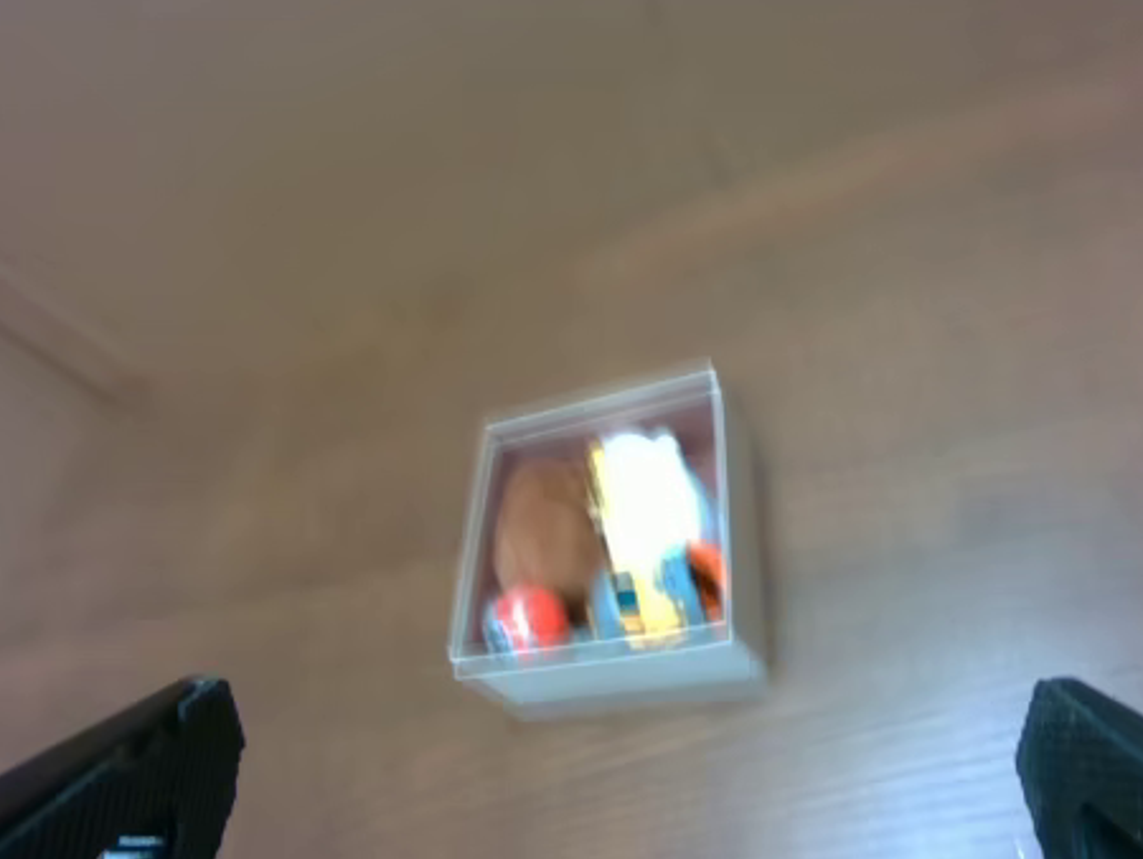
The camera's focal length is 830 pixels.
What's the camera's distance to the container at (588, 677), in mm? 540 mm
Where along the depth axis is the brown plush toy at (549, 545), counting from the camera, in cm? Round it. 59 cm
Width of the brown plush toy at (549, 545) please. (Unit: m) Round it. 0.07 m
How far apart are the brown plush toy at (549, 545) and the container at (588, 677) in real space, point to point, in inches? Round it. 4 in
